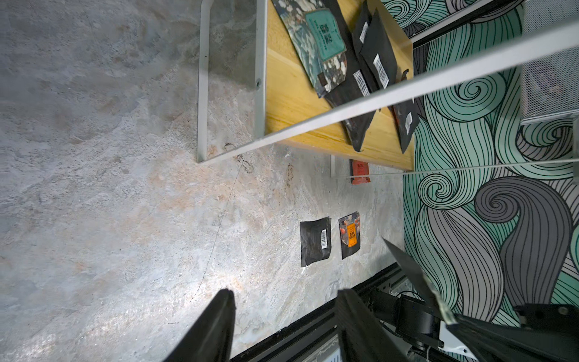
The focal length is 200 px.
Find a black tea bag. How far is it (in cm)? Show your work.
Pixel: (314, 230)
Edges: (315, 221), (316, 261)
Apparent span = sqrt((316 - 315)^2 + (261 - 221)^2) = 40 px
Actual span: about 7.6 cm
Distance from the camera = focal length * actual span / apparent span = 200 * 7.6 / 40 = 38.0 cm
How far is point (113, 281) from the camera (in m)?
0.212
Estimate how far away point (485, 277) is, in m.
0.607
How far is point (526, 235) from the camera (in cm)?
54.8
